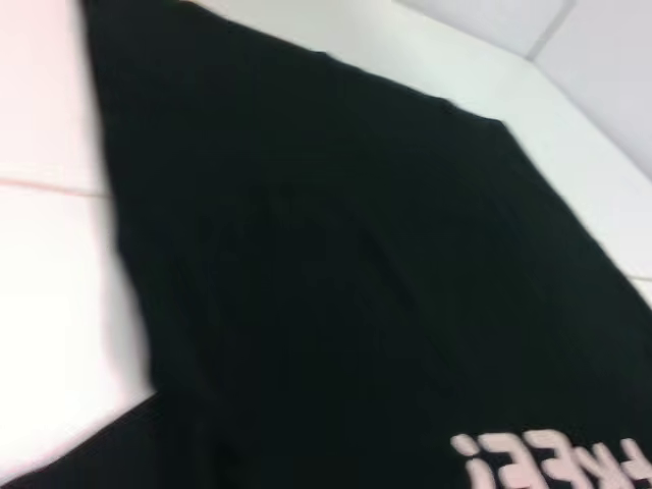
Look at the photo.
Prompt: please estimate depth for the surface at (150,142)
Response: I'd estimate 39.9 centimeters.

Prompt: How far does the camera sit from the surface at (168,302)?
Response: About 31.1 centimeters.

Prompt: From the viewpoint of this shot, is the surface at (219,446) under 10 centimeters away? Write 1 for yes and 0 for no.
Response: 0

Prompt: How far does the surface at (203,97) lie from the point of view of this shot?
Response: I'd estimate 47.2 centimeters.

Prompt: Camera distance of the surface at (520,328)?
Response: Close to 46.0 centimeters.

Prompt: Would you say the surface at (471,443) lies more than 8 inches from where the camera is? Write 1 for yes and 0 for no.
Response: 1

